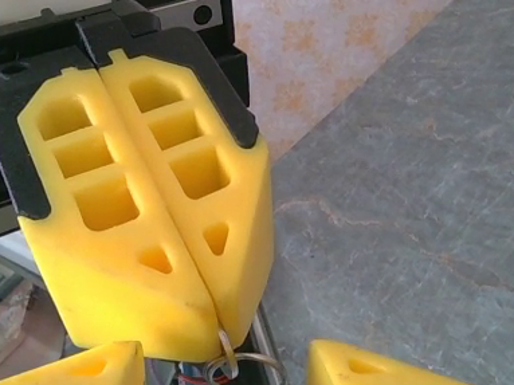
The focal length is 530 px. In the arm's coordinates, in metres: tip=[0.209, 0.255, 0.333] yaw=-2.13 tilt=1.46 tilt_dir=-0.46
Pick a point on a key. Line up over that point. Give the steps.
Key: pixel (224, 344)
Going straight down, the gripper lands at: (226, 364)
Error right in the image ~ 0.004 m
Error up in the image ~ 0.000 m
Image right, in the arm's axes = (cos(yaw), sin(yaw)) = (cos(-2.13), sin(-2.13)) = (-0.531, -0.848)
Image up, in the arm's axes = (-sin(yaw), cos(yaw)) = (0.848, -0.531)
Move = error right * image right + error up * image up = 0.004 * (-0.531, -0.848) + 0.000 * (0.848, -0.531) = (-0.002, -0.003) m
Goal = tip + move = (0.209, 0.255) + (-0.002, -0.003) = (0.207, 0.252) m
Distance to move = sqrt((-0.002)**2 + (-0.003)**2) = 0.004 m
Lined up already (within 0.02 m)? 0.004 < 0.02, so yes
